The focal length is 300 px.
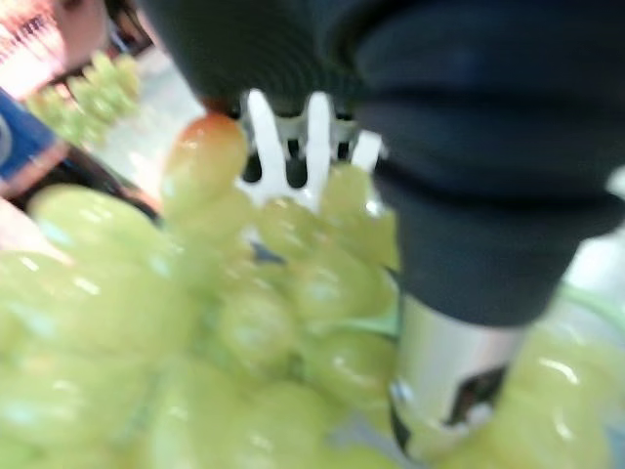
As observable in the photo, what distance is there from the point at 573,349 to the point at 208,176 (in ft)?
0.402

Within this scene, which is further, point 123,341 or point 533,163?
point 123,341

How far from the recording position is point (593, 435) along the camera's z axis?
0.082 m

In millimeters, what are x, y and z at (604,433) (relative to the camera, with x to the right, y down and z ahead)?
(79, 51, 83)

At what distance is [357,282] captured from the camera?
0.310 ft

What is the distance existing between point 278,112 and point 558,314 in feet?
0.444

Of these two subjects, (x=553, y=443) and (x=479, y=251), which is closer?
(x=479, y=251)

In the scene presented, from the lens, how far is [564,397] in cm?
8.7

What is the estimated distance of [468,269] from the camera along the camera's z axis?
48 millimetres

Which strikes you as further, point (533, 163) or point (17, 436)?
point (17, 436)

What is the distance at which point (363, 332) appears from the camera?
9.5 cm

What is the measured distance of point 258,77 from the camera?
2.96 inches

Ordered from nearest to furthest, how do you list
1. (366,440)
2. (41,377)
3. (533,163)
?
1. (533,163)
2. (41,377)
3. (366,440)

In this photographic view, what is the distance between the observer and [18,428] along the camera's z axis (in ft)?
0.224

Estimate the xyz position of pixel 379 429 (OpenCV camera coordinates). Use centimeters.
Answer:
(1.8, 5.5, 9.3)

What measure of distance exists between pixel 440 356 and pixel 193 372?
6.4cm

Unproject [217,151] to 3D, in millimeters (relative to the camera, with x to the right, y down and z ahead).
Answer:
(-29, -28, 86)

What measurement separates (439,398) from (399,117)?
58mm

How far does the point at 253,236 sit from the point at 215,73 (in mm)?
46

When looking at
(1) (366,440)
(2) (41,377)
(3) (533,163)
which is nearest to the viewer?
(3) (533,163)

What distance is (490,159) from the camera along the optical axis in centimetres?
3.9

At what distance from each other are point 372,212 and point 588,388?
0.276 feet

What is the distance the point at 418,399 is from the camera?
70 mm
